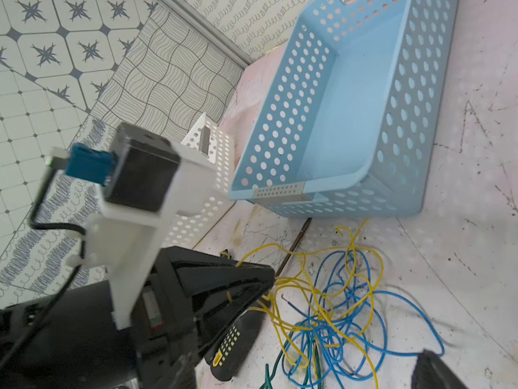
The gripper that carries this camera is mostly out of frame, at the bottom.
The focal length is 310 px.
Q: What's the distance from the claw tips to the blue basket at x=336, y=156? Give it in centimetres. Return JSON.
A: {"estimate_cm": 29.8}
